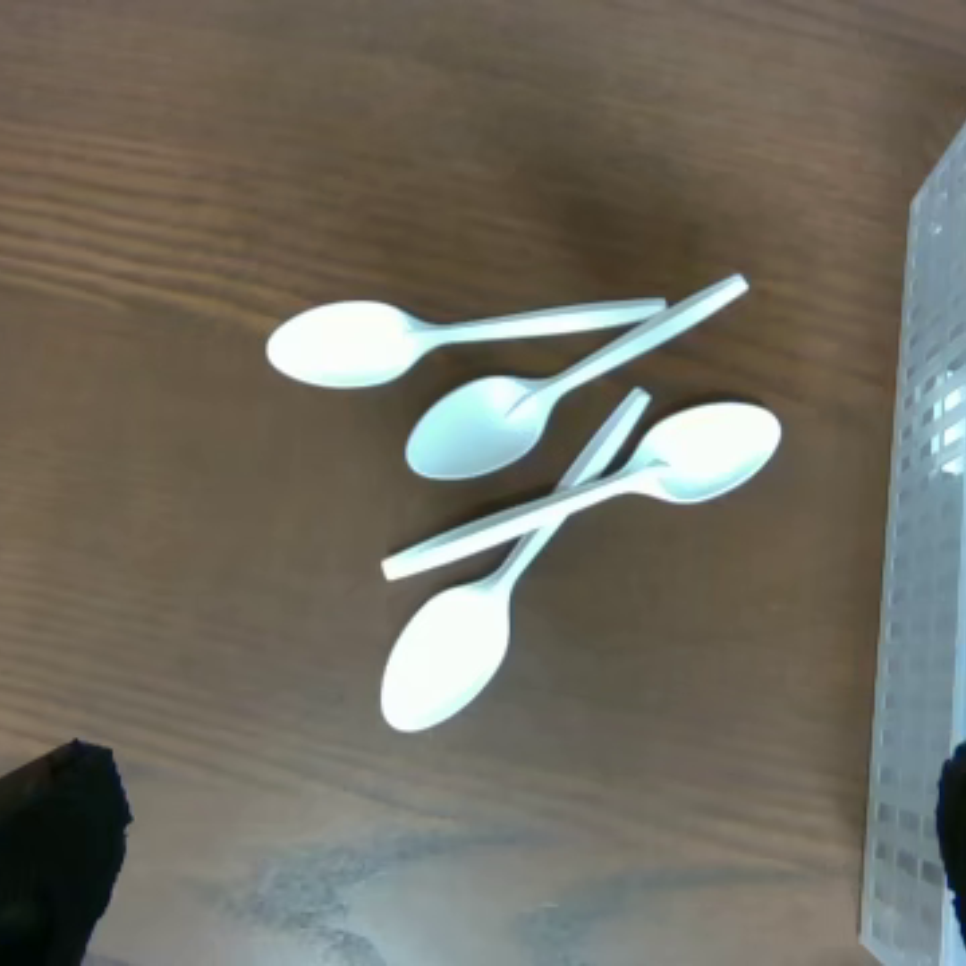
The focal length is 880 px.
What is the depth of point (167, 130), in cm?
38.9
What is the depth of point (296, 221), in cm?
38.2
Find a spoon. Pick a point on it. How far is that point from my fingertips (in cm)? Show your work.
Where the fingertips would meet: at (509, 792), depth ≈ 9.5 cm
Spoon: at (709, 446), depth ≈ 35.7 cm
Forward = object depth - fingertip depth = 35.7 - 9.5 = 26.2 cm
Right of the fingertips ≈ 7.9 cm
Down from the fingertips ≈ -4.9 cm
Total distance = √(forward² + right² + down²) = √(26.2² + 7.9² + (-4.9)²) = 27.8 cm
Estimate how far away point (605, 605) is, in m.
0.349
